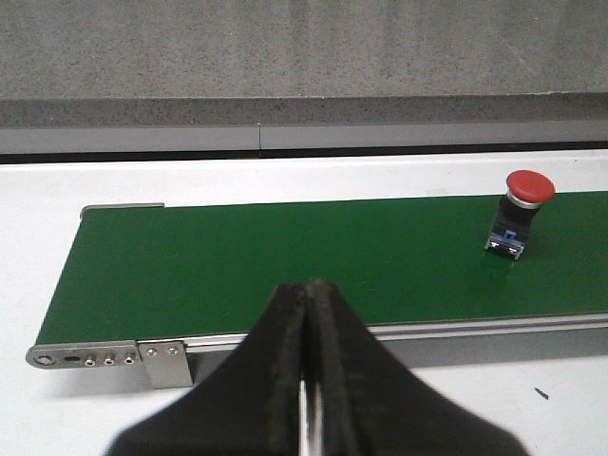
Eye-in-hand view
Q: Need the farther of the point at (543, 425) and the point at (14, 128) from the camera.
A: the point at (14, 128)
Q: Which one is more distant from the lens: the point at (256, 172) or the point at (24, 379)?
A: the point at (256, 172)
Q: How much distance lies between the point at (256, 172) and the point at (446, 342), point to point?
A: 31.7 cm
